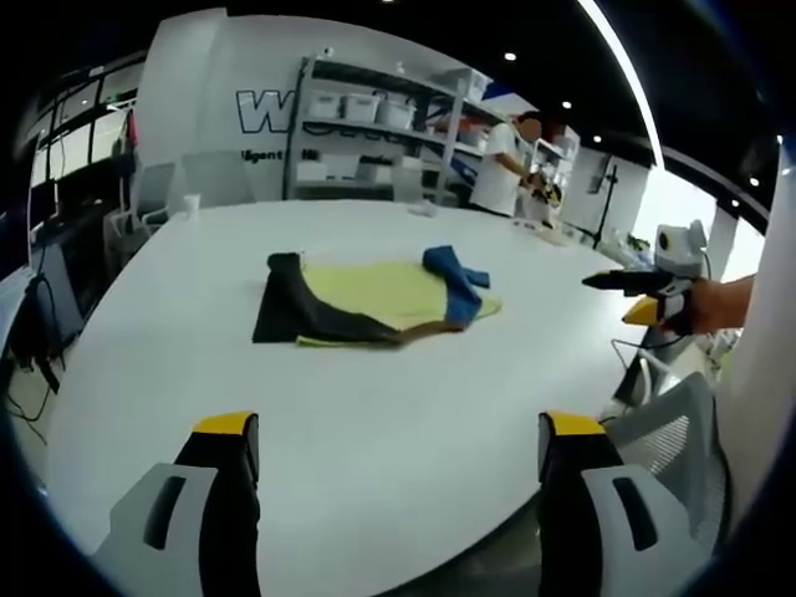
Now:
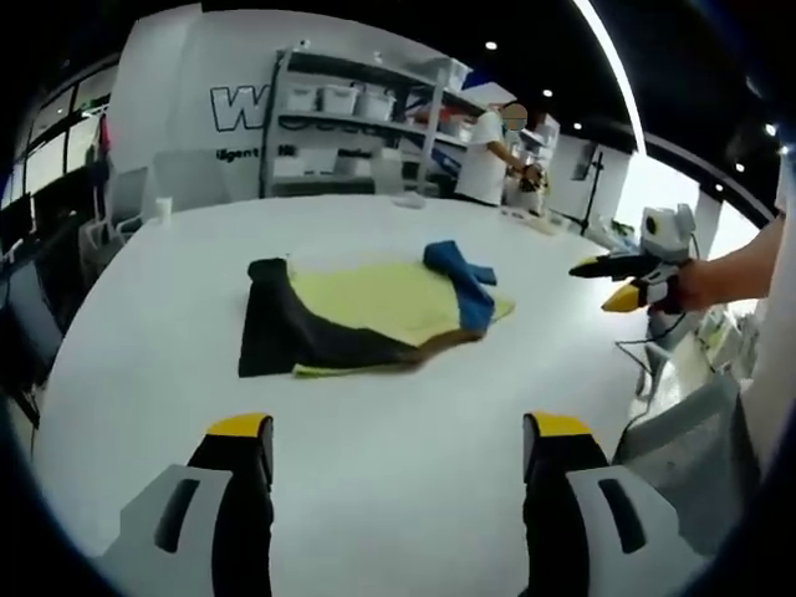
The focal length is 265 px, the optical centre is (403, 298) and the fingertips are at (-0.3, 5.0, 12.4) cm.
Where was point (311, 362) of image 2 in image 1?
[311, 335]
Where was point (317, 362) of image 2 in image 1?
[317, 335]
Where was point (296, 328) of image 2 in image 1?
[303, 311]
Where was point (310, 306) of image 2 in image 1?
[317, 293]
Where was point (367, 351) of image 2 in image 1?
[360, 331]
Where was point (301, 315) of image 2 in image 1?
[308, 300]
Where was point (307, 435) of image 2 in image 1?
[301, 390]
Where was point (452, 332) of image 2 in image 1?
[435, 323]
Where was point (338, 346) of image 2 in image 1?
[336, 325]
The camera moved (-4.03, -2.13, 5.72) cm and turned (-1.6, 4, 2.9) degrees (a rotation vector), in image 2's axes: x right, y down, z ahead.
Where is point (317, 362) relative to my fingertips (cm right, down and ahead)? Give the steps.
Match in image 1: (317, 335)
Lens distortion: small
Without the rotation = (317, 335) rotated by (1.6, -4, -2.9) degrees = (298, 333)
Parallax in y = 333 - 362 = -29 px
Pixels from centre = 333 - 298 = 35 px
Depth = (focal length · move down - pixels from centre · move ahead) / parallax = (265 · (-2.13) - 35 · 5.72) / (-29) = (-564.45 - 200.2) / (-29) = -764.65 / (-29) = 26.4 cm
Right of the camera ≈ -9.0 cm
Down from the camera ≈ 6.7 cm
Offset = (right, down, depth) - fingertips = (-9.0, 6.7, 26.4) - (-0.3, 5.0, 12.4) = (-8.7, 1.7, 14.0) cm
If I closed now, would that point be between the fingertips? no
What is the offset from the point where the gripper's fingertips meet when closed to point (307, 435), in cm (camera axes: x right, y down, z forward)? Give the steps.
Match in image 1: (301, 390)
Lens distortion: too large to triangulate
Depth ≈ 19.4 cm
Right of the camera ≈ -8.2 cm
Down from the camera ≈ 11.7 cm
Offset = (right, down, depth) - fingertips = (-8.2, 11.7, 19.4) - (-0.3, 5.0, 12.4) = (-7.9, 6.7, 7.0) cm
If I closed now, would that point be between the fingertips? no
